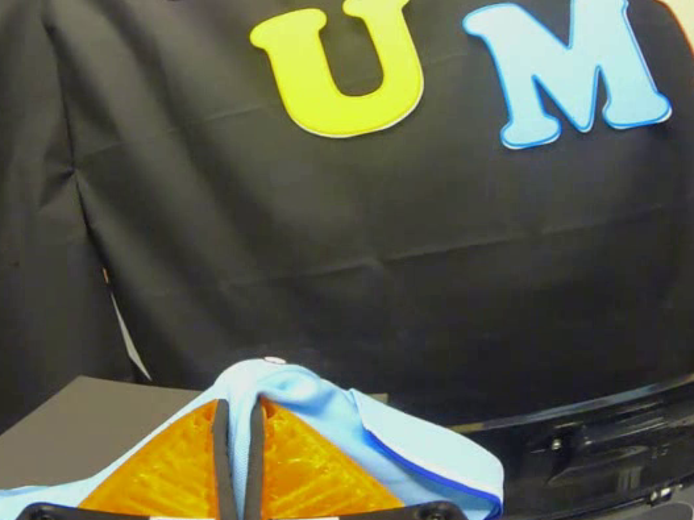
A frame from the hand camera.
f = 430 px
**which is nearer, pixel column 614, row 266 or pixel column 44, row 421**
pixel column 44, row 421

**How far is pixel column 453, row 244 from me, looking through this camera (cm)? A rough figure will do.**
approximately 80 centimeters

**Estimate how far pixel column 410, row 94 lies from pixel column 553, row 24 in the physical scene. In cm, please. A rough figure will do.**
approximately 34 centimeters

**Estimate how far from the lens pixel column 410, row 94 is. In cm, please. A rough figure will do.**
approximately 73 centimeters

